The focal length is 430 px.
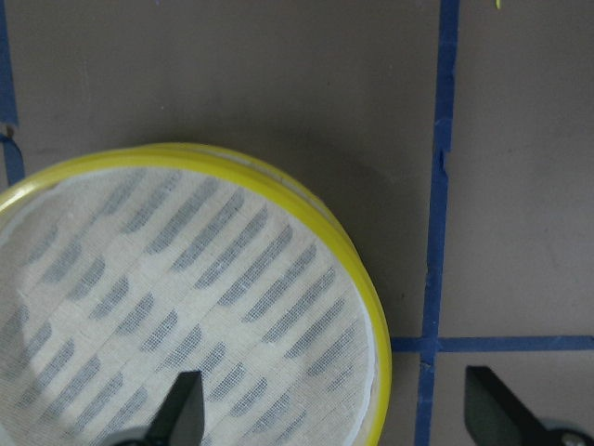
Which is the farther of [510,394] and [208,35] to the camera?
[208,35]

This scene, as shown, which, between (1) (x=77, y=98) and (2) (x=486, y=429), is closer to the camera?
(2) (x=486, y=429)

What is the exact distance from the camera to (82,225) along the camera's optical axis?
21.6 cm

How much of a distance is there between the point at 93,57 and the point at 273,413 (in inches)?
8.47

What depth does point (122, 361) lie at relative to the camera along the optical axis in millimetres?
235

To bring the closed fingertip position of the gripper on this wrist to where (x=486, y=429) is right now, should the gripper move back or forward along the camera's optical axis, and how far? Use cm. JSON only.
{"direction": "back", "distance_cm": 3.1}

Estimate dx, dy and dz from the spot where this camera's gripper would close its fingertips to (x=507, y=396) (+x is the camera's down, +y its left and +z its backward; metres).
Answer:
(-0.008, -0.048, 0.037)

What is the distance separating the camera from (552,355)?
0.267 meters

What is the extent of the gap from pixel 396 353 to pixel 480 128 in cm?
14.0

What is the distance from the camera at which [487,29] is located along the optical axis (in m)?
0.225

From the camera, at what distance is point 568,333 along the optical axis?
0.264 metres

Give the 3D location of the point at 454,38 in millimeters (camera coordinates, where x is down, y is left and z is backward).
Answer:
(-98, -82, -226)

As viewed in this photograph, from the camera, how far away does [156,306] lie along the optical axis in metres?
0.229

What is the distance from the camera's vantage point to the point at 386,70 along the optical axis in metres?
0.229

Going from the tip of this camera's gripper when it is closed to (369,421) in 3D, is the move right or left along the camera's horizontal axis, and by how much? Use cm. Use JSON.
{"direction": "right", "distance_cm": 2.4}

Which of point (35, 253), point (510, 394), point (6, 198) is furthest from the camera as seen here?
point (35, 253)

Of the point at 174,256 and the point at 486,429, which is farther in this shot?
the point at 174,256

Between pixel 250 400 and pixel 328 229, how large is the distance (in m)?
0.118

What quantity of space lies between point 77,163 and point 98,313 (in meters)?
0.084

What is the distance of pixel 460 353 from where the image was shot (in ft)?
0.870

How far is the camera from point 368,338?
0.221 metres

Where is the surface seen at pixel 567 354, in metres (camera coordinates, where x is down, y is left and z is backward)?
(0.081, -0.168, -0.267)

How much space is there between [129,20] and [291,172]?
0.114m

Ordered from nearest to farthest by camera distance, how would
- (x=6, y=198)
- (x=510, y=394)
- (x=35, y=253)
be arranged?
(x=510, y=394) < (x=6, y=198) < (x=35, y=253)

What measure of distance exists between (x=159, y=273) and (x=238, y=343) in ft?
0.185

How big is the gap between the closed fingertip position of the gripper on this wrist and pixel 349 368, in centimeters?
7.7

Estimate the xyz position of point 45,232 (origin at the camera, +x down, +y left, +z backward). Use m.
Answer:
(0.004, 0.127, -0.215)
